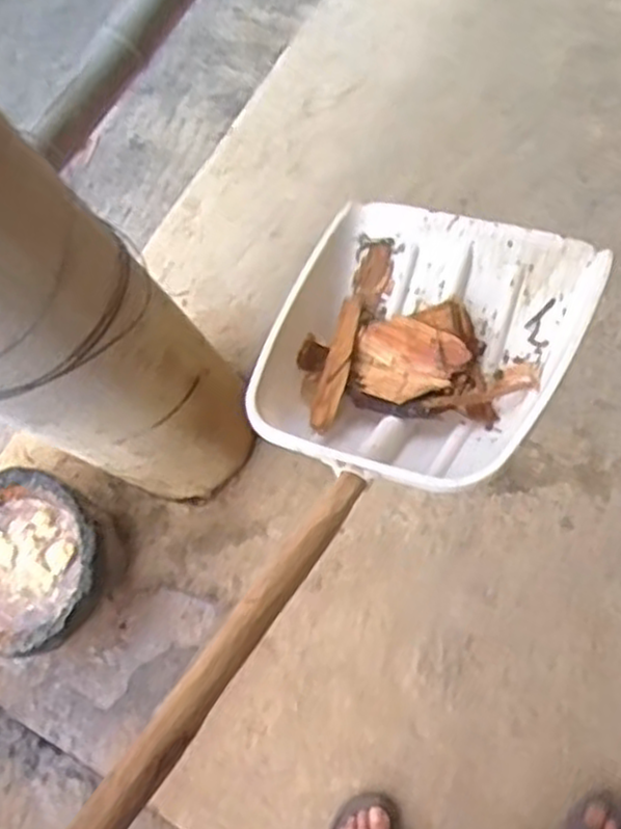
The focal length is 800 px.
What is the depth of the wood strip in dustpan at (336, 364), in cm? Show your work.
Endpoints: (359, 298), (316, 431)
Real size ≈ 17.3 cm
Size in pixels = √((359 - 316)² + (431 - 298)²) = 140 px
Distance from the camera = focal length · real size / size in pixels = 800 · 17.3 / 140 = 98.9 cm
